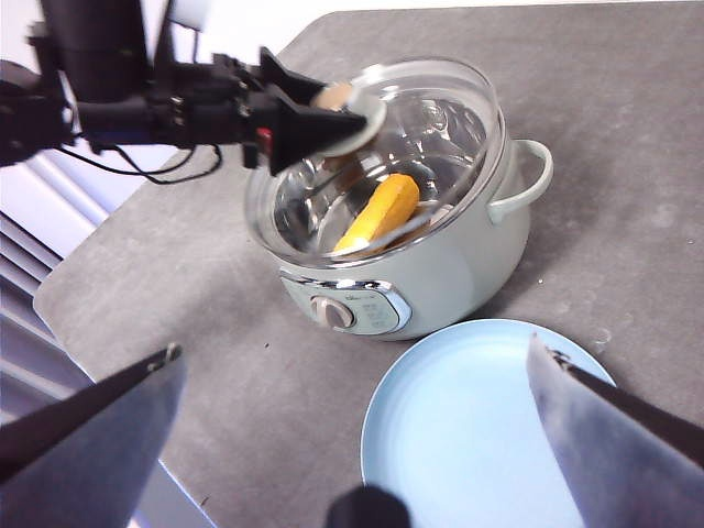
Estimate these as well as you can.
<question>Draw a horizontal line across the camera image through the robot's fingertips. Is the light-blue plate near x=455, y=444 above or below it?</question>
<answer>Below.</answer>
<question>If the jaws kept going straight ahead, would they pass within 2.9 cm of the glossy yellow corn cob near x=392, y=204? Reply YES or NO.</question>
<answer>NO.</answer>
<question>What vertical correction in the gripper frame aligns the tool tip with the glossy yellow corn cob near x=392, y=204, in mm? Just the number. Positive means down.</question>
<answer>46</answer>
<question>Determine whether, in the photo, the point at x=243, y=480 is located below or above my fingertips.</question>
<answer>Below.</answer>
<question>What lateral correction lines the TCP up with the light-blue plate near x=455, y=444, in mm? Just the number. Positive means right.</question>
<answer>75</answer>
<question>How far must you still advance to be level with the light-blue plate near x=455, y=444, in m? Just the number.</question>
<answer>0.195</answer>
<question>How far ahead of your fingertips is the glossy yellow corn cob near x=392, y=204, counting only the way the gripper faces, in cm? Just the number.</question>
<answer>34.4</answer>
